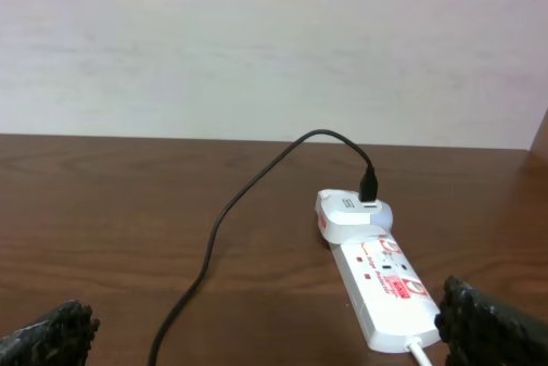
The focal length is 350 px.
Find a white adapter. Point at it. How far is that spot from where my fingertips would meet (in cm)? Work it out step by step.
Where the fingertips would meet: at (251, 323), depth ~ 9.5 cm
White adapter: at (396, 308), depth ~ 27.8 cm
Ahead = object depth - fingertip depth = 27.8 - 9.5 = 18.3 cm
Right of the fingertips ~ 11.5 cm
Down from the fingertips ~ 5.6 cm
Total distance = sqrt(ahead**2 + right**2 + down**2) = sqrt(18.3**2 + 11.5**2 + 5.6**2) = 22.3 cm
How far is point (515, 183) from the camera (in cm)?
53.2
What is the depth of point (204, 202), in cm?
44.5
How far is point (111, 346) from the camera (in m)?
0.266
